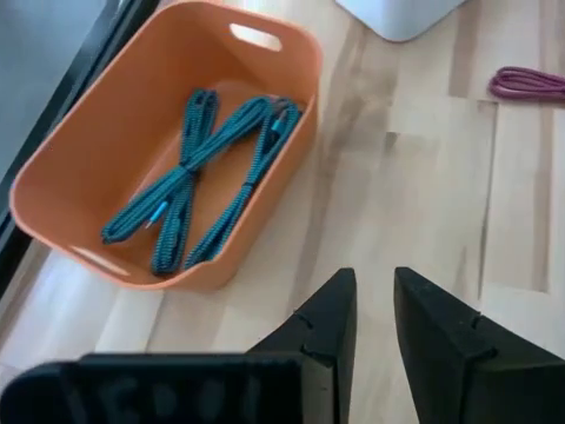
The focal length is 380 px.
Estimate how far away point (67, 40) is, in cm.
167.3
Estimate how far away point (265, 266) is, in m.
0.287
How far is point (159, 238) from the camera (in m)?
0.280
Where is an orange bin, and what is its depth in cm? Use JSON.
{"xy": [108, 151], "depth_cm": 29.1}
